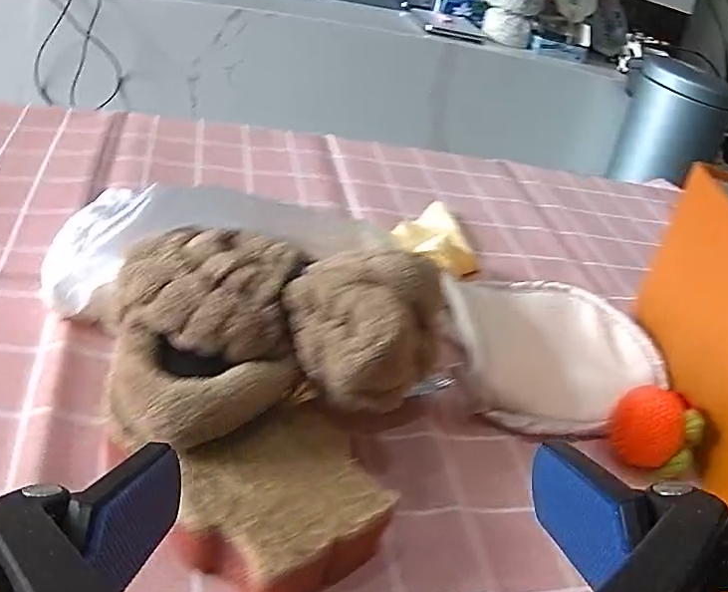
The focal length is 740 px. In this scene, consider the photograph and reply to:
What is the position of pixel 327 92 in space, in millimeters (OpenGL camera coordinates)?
(-80, 445, -1584)

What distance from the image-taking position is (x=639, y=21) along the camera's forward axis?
1.840 metres

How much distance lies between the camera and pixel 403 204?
55.4cm

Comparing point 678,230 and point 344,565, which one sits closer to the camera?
point 344,565

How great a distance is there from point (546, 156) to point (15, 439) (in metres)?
1.632

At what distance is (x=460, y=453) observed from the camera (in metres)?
0.340

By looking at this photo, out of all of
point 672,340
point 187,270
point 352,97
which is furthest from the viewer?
point 352,97

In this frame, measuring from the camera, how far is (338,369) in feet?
0.856

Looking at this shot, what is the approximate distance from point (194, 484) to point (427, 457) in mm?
122

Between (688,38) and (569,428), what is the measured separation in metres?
1.904

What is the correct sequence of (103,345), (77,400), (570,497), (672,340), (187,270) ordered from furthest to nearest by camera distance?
(672,340) > (103,345) > (77,400) > (187,270) > (570,497)

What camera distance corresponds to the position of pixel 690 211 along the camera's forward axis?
1.388ft

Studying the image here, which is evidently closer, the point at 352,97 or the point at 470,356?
the point at 470,356

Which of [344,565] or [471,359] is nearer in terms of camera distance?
[344,565]

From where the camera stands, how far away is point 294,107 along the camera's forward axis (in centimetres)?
159.1

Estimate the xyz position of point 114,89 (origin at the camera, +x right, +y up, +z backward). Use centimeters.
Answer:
(-53.8, 44.3, -149.4)

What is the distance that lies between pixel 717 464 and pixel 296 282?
0.233 metres

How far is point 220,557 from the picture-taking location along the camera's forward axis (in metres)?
0.250

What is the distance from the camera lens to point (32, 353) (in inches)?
13.11

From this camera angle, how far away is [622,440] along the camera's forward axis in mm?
344

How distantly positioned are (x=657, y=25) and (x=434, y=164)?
156.4 centimetres

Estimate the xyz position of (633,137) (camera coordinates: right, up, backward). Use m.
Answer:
(0.623, 0.363, -1.609)

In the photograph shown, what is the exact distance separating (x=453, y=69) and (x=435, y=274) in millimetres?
1412
